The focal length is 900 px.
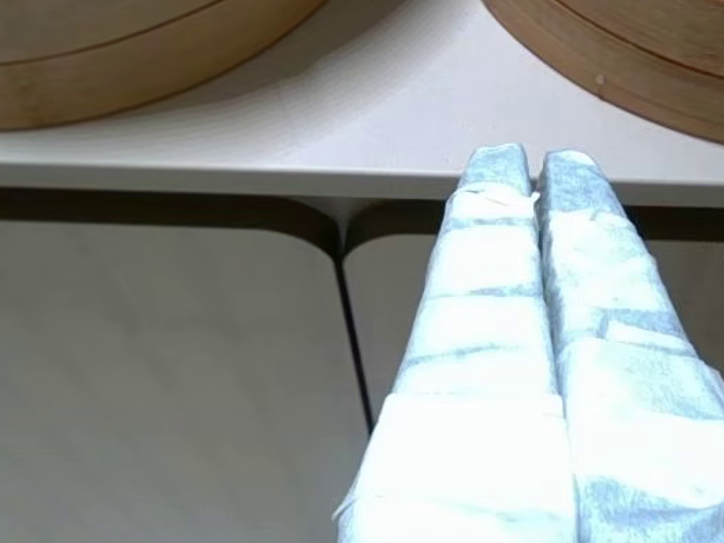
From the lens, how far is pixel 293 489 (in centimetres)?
67.8

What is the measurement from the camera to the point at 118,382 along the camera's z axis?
1.698 ft

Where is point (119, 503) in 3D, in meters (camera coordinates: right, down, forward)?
(-0.192, 0.185, 0.754)

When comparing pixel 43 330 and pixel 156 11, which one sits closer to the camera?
pixel 156 11

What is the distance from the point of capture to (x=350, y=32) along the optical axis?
14.17 inches

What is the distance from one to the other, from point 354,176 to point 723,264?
153 mm

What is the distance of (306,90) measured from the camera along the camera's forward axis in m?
0.35

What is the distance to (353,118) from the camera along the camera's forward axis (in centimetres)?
33.8

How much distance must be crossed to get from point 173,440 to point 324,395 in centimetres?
13.9

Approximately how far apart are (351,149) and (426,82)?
42mm

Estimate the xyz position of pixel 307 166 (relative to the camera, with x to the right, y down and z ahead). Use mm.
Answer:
(-19, -39, 330)

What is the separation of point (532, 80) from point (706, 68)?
72mm

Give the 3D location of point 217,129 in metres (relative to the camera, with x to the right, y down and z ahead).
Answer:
(-0.053, -0.054, 0.341)

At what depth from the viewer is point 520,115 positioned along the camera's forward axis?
0.33 m

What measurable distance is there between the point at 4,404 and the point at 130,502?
21.0 centimetres

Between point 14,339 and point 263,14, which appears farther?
point 14,339

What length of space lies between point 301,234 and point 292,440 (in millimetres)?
247

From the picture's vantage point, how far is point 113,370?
0.51 metres

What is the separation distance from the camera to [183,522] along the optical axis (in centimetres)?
79.6

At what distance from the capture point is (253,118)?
1.125 feet
